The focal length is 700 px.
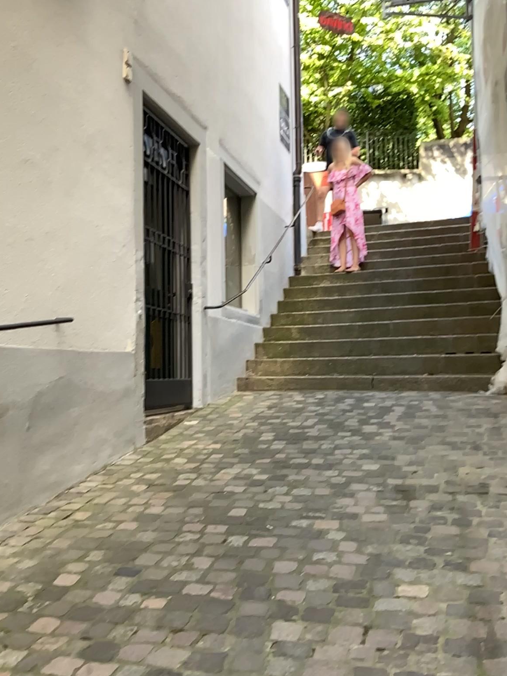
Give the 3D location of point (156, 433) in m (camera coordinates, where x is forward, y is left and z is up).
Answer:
(4.82, 0.66, -0.65)

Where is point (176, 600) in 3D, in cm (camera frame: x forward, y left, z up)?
(222, 24, -82)

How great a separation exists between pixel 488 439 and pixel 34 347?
2.49 meters

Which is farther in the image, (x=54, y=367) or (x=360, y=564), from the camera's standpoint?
(x=54, y=367)

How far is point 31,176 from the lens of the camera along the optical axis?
3331 millimetres

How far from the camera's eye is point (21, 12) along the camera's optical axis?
3.27 m

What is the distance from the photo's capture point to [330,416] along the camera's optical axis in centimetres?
487

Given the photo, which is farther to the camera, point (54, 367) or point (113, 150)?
point (113, 150)

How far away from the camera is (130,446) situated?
420cm

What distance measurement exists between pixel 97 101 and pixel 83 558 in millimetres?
2577

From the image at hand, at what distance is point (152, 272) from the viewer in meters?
4.97

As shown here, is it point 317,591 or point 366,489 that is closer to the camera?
point 317,591

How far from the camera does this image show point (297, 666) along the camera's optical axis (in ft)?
5.92

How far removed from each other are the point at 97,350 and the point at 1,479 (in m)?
1.05

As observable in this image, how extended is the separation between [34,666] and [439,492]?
185 cm

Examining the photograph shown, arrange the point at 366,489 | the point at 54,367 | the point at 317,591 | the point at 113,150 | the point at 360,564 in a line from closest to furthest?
the point at 317,591 < the point at 360,564 < the point at 366,489 < the point at 54,367 < the point at 113,150

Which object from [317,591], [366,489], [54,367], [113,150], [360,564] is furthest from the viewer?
[113,150]

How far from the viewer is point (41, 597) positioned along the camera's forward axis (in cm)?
230

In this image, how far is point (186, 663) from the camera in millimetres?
1852

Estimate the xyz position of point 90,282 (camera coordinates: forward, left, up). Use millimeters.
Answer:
(3867, 897, 308)

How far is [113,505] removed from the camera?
10.5 ft

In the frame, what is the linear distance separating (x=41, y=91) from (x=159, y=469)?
2.02 m

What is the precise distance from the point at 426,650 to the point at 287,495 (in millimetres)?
1375
